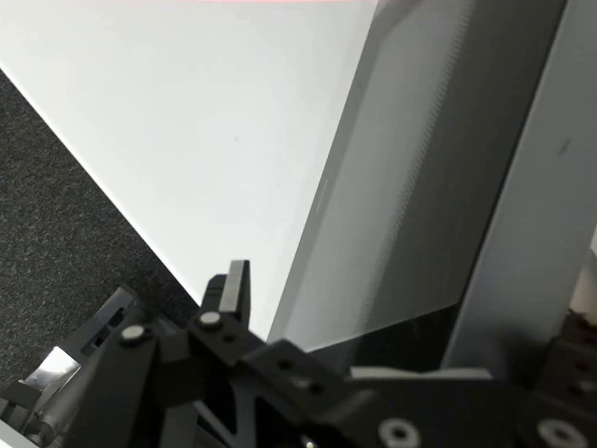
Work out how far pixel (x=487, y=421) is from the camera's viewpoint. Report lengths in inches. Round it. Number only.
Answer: 3
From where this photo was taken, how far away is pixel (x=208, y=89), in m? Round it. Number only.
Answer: 0.34
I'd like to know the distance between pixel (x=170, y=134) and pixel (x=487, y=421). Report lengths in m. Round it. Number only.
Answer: 0.31
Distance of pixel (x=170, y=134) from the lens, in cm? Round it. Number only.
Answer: 33
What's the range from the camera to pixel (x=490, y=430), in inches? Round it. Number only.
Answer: 3
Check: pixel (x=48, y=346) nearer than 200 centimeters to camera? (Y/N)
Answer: Y
